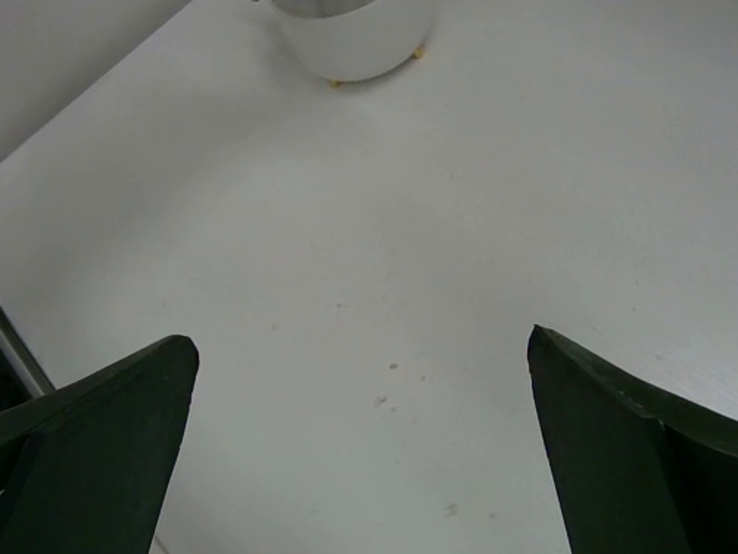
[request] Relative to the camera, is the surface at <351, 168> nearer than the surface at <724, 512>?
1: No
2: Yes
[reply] 1
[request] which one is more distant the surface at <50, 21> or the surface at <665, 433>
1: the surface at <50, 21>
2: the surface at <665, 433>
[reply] 1
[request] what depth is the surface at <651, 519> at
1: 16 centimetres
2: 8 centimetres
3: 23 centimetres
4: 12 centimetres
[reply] 2
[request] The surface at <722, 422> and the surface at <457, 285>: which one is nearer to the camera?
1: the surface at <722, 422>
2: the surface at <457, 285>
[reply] 1
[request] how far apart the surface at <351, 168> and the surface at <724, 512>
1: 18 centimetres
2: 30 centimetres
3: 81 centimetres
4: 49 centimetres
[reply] 4
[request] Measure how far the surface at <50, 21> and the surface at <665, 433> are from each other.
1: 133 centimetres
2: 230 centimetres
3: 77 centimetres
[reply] 3
